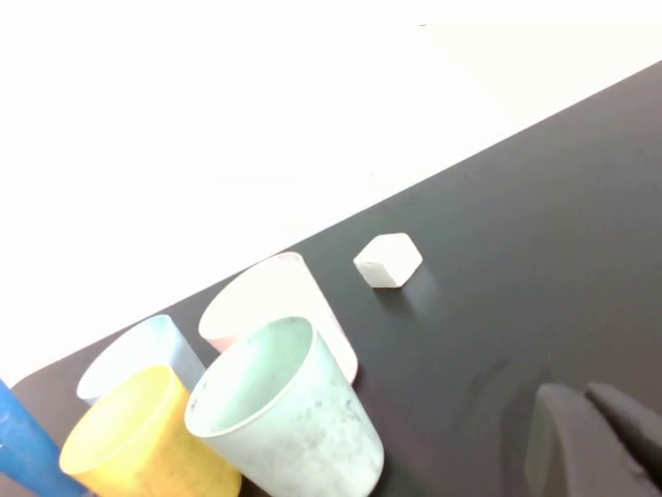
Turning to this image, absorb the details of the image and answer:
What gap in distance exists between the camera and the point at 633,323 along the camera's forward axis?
281 mm

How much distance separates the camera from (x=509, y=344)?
0.315 meters

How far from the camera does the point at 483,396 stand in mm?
298

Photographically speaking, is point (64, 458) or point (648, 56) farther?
point (648, 56)

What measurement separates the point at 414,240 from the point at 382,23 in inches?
7.37

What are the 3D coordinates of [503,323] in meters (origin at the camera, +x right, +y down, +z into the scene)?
(0.095, 0.036, 0.329)

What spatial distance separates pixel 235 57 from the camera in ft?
1.793

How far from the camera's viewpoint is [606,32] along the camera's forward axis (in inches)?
19.05

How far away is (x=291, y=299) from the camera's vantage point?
0.338 m

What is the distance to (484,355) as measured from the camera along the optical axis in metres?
0.318

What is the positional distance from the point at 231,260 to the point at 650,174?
0.431 m

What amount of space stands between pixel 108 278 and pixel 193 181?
0.182 m

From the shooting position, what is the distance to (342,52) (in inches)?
20.82

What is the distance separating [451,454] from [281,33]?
1.249ft

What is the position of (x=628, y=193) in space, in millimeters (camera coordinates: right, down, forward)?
(172, -35, 355)

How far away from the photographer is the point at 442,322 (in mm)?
359

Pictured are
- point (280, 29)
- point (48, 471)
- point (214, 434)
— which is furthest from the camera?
point (280, 29)

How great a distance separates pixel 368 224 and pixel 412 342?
186 millimetres

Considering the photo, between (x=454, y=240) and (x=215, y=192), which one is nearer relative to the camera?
(x=454, y=240)

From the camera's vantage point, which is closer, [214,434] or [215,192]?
[214,434]

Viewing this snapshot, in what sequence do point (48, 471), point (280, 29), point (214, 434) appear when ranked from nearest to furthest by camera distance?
point (214, 434) → point (48, 471) → point (280, 29)

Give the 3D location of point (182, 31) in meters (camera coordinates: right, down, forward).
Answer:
(-0.120, -0.193, 0.541)

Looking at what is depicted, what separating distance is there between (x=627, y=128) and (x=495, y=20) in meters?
0.149
